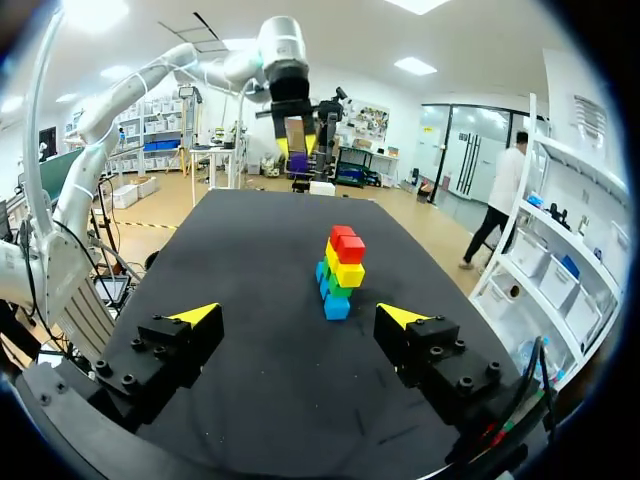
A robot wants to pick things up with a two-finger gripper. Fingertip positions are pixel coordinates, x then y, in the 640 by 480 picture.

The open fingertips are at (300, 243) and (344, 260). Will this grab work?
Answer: No

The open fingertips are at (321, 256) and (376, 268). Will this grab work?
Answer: Yes

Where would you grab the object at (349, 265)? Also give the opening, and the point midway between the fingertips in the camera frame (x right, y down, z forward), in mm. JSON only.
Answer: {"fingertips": [[321, 247], [369, 264]], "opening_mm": 77, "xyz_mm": [57, 33, 309]}

